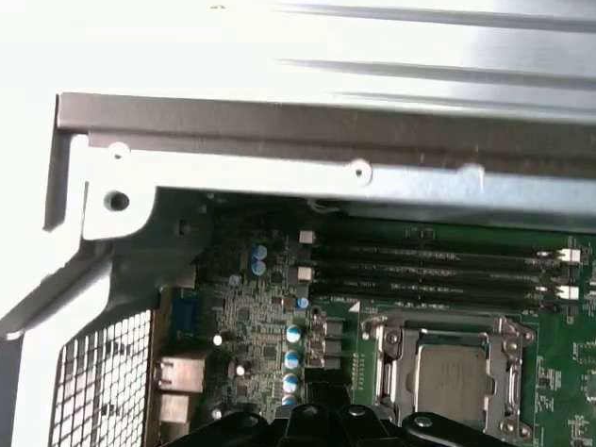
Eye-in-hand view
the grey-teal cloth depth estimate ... grey-teal cloth not visible
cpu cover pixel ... (385, 365)
